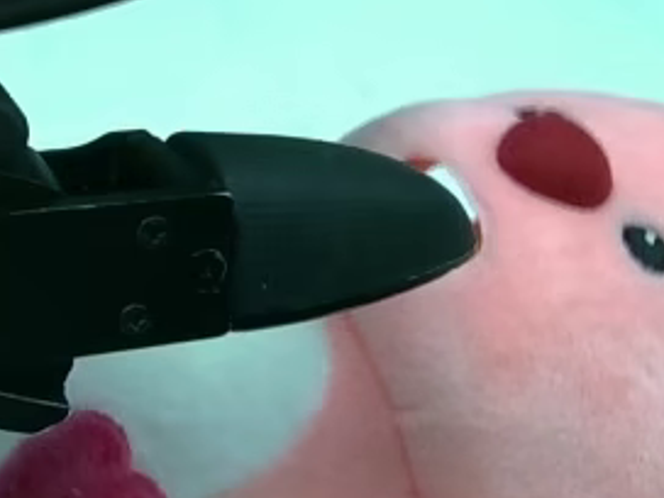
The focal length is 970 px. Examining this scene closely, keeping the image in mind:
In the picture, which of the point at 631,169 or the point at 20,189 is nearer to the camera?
the point at 20,189

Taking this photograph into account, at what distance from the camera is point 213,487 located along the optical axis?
15.9 centimetres

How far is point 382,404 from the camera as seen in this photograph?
6.79 inches

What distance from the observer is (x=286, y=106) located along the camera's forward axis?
412mm

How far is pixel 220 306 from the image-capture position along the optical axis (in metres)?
0.100

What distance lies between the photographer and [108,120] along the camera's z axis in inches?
15.87

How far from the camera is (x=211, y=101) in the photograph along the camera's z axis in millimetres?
416

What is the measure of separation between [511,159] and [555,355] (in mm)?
38

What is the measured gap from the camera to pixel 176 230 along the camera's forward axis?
9.4cm

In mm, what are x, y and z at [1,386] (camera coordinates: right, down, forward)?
(-32, 13, 92)

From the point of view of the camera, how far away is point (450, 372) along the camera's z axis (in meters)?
0.167

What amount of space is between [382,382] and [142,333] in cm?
8.1

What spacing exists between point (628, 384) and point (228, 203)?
0.305 feet

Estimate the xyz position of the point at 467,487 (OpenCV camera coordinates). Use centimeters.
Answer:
(2.1, 3.8, 16.8)

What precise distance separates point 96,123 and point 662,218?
0.274 metres

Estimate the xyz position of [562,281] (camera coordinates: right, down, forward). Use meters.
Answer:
(0.037, 0.005, 0.170)

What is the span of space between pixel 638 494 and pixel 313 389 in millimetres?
53

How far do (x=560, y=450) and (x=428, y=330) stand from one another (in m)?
0.027

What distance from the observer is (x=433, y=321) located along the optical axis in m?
0.167
